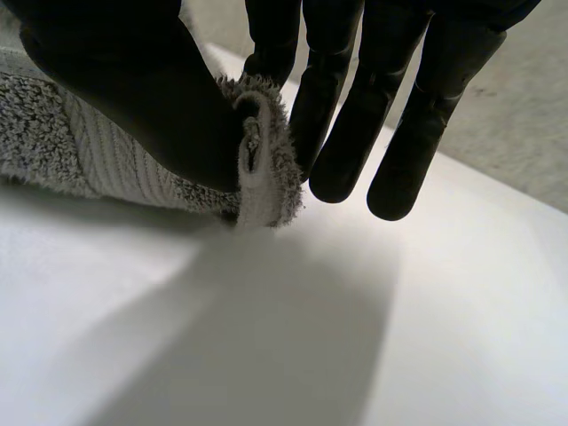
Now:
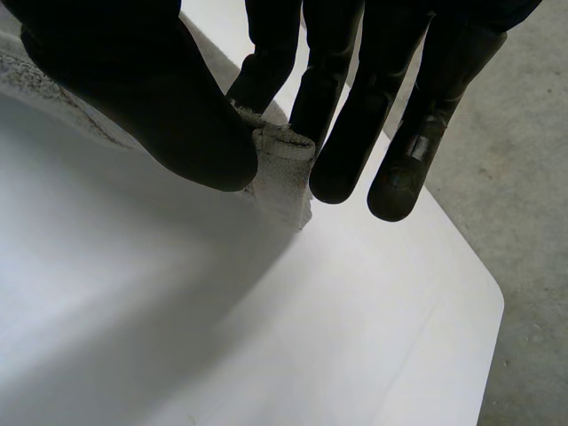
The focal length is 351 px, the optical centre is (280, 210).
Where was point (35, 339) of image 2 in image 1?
out of view
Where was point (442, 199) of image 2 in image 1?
[449, 147]
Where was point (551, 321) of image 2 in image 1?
out of view
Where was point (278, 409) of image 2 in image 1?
out of view
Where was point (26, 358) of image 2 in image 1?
out of view
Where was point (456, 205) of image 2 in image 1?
[470, 146]
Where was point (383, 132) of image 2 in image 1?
hidden
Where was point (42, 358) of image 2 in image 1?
out of view
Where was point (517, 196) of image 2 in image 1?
[539, 99]
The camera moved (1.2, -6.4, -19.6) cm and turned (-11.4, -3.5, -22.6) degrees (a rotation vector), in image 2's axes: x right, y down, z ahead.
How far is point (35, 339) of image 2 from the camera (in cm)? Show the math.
Match in image 1: out of view, so can't triangulate
Depth ~ 23.3 cm
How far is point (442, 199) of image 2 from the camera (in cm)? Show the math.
Match in image 1: (449, 147)
Lens distortion: small
Without the rotation = (449, 147) rotated by (11.4, 3.5, 22.6) degrees = (509, 151)
Disparity in x = 509 - 442 = 67 px
Pixels from centre = 509 - 280 = 229 px
Depth = (focal length * move right - pixels from centre * move ahead) / disparity = (351 * 1.2 - 229 * (-19.6)) / 67 = (421.2 - (-4488.4)) / 67 = 4909.6 / 67 = 73.3 cm
